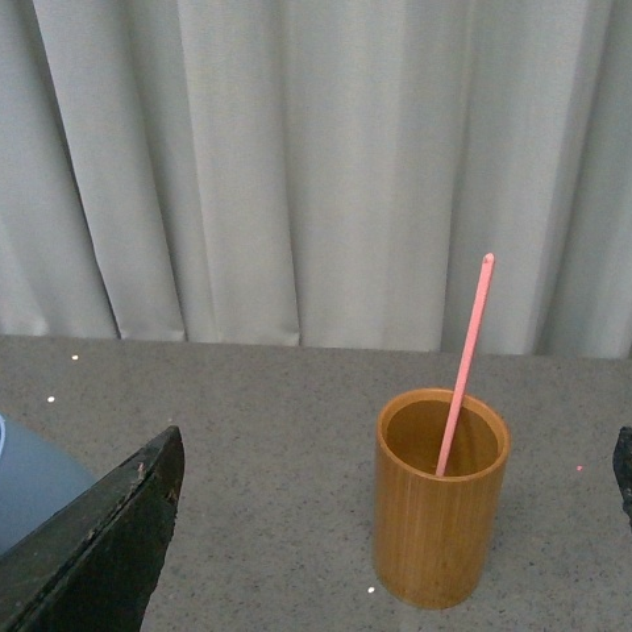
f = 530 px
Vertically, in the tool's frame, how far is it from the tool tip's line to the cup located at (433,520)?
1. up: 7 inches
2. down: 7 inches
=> 2
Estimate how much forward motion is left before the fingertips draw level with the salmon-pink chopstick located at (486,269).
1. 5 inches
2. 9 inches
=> 2
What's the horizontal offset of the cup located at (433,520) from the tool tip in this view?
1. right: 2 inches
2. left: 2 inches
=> 1
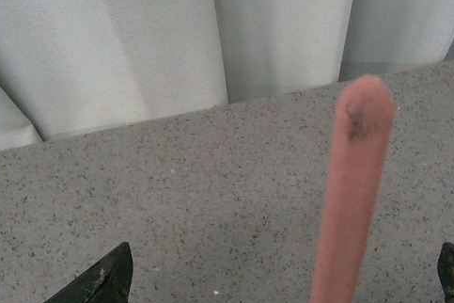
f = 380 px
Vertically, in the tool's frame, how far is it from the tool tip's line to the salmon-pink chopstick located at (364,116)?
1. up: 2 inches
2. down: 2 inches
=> 1
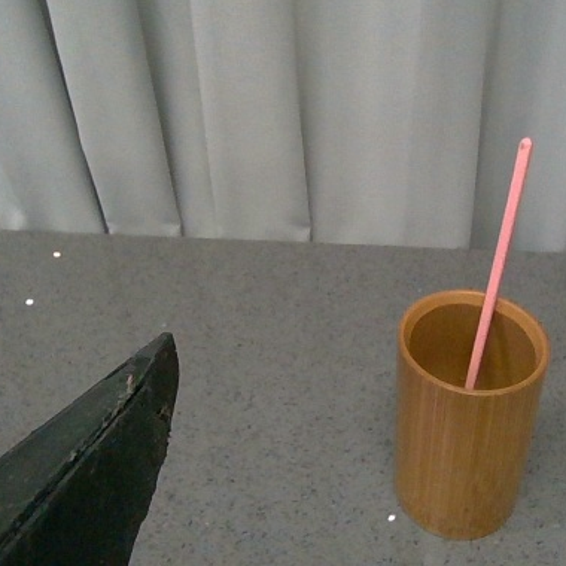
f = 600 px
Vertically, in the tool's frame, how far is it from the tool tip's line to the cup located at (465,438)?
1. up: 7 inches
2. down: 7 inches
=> 2
